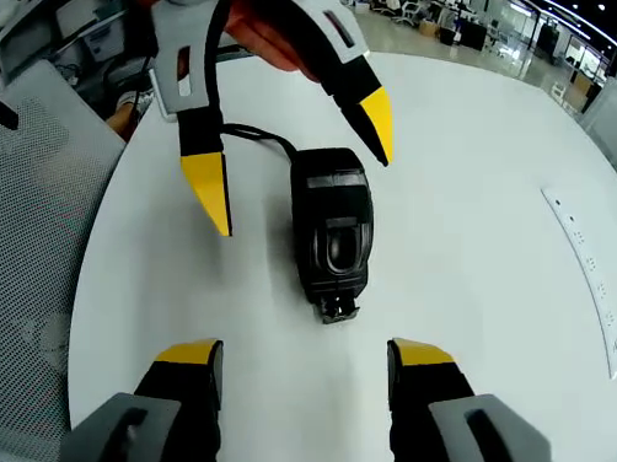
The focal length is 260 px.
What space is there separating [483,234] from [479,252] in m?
0.023

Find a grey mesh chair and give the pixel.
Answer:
(5, 252)

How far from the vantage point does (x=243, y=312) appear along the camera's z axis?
0.583 ft

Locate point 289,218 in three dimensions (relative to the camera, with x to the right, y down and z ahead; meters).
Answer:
(-0.016, -0.011, 0.223)

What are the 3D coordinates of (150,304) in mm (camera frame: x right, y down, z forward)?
(-126, 60, 177)

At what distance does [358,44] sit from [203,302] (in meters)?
0.194

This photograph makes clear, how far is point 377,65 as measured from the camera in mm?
420

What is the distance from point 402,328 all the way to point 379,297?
0.096 ft

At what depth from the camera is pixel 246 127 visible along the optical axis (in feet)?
0.951

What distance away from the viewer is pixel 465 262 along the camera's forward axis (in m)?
0.198

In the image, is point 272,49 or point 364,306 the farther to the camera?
point 364,306

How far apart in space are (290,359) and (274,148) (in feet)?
0.696

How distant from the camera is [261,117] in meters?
0.310

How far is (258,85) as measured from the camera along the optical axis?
14.36 inches

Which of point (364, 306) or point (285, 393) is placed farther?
point (364, 306)

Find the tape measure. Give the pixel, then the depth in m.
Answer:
[334,230], 0.140 m

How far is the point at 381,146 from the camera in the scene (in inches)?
5.05

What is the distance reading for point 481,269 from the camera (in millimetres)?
193

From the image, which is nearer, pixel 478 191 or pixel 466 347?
pixel 466 347
